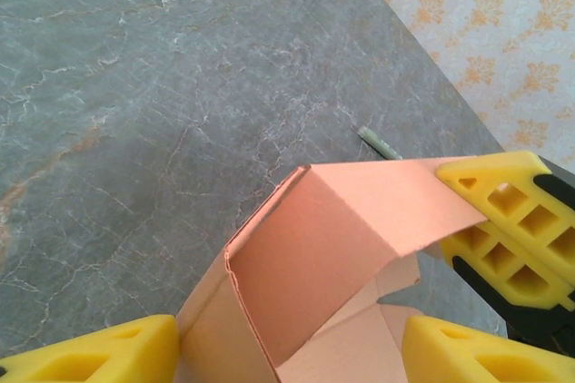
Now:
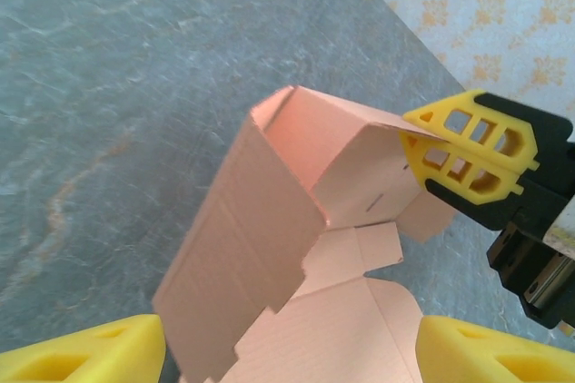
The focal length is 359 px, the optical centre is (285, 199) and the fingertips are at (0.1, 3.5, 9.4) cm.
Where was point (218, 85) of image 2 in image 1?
[205, 74]
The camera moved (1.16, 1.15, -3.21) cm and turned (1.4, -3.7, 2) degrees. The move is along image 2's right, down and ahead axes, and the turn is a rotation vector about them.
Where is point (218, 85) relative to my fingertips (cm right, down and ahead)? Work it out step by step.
Match in image 1: (205, 74)
Lens distortion: small
Corrected for the turn = (205, 74) rotated by (-1.4, 3.7, -2) degrees = (226, 88)
Disparity in x = 226 − 218 = 8 px, too small to triangulate
Depth ≈ 31.1 cm
Right of the camera = (x − centre x) × depth ÷ focal length = (218 − 285) × 31.1 ÷ 359 = -5.8 cm
Down from the camera = (y − centre y) × depth ÷ focal length = (85 − 199) × 31.1 ÷ 359 = -9.9 cm
From the fingertips = (right, down, depth) − fingertips = (-5.8, -9.9, 31.1) − (0.1, 3.5, 9.4) = (-5.9, -13.4, 21.7) cm
Between the fingers? no
